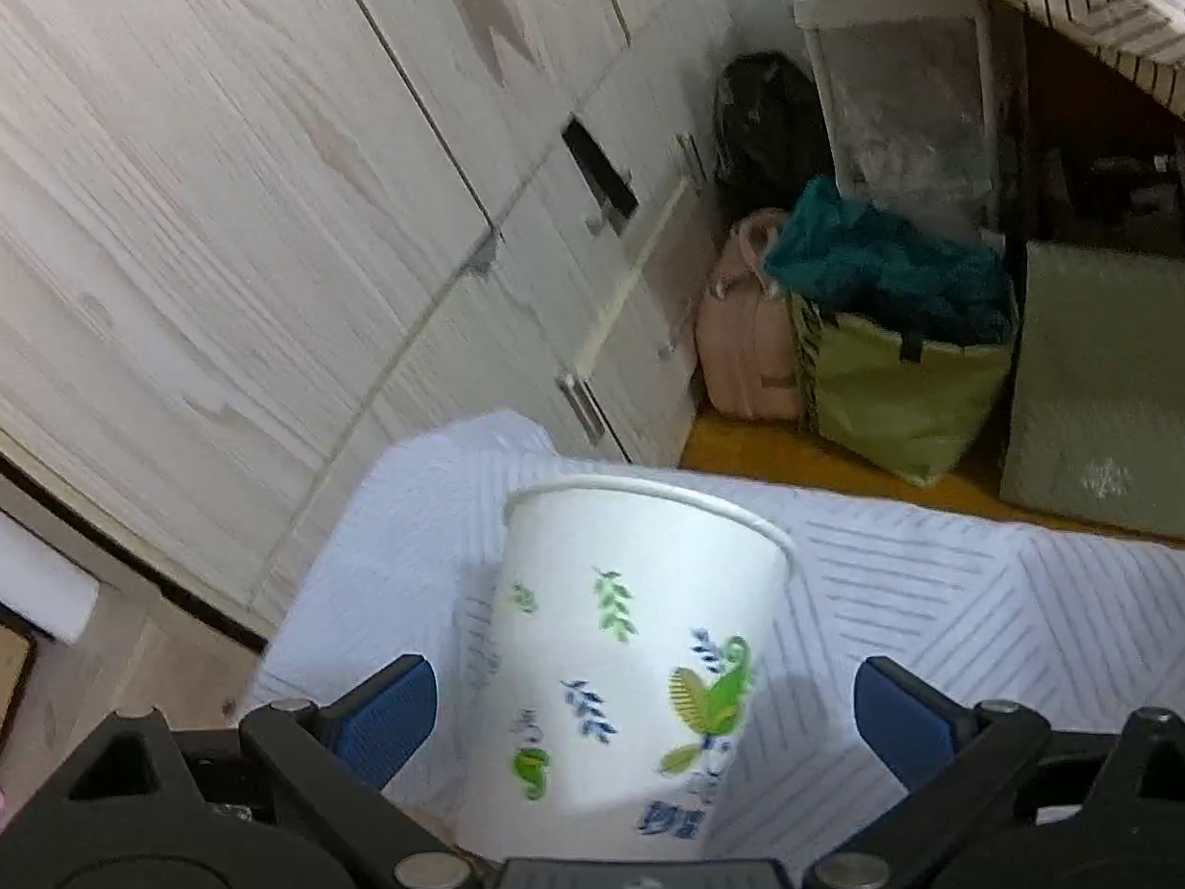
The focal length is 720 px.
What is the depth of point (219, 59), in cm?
32.3
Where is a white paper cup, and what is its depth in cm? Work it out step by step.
Position in the image: (637, 595)
Opposite edges: (490, 657), (752, 698)
Size in the image = √((752 - 490)² + (698 - 657)²) = 265 px
True size ≈ 5.3 cm
Depth = focal length · true size / size in the image = 720 · 5.3 / 265 = 14.4 cm
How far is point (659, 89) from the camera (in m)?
0.815
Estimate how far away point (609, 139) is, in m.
0.730
